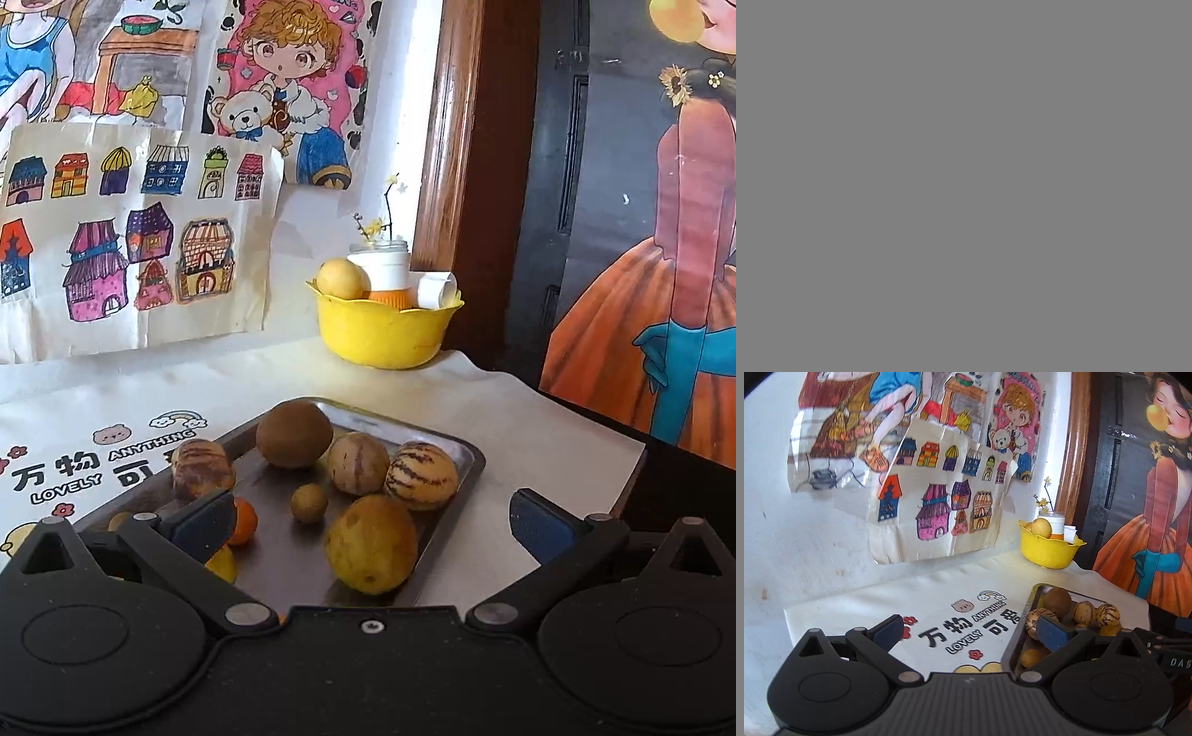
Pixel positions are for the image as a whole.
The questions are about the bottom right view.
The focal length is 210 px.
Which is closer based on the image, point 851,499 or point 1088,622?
point 851,499

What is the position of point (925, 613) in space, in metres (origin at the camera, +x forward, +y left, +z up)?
(0.320, 0.070, -0.076)

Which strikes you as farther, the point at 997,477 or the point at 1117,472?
the point at 1117,472

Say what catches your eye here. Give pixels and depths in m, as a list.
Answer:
- printed cloth (940, 596): 0.375 m
- yellow bowl (1049, 551): 0.539 m
- metal tray (1035, 593): 0.413 m

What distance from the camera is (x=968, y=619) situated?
329 millimetres

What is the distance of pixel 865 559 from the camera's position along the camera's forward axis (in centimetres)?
33.3

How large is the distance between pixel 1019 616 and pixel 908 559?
229 mm

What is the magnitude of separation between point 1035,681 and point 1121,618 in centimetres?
47.1

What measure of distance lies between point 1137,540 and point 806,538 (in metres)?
1.053

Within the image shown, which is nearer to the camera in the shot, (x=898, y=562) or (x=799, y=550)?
(x=799, y=550)

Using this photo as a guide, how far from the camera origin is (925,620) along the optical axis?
30.5 cm

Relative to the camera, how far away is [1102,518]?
0.749 metres

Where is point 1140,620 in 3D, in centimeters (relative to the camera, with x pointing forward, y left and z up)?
(37.8, -42.8, -13.6)

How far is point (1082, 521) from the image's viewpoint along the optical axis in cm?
80.8

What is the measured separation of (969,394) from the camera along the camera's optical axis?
33.0 cm

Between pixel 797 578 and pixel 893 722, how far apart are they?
330 mm

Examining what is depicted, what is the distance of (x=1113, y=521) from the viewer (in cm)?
71.6

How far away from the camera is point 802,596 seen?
0.854ft
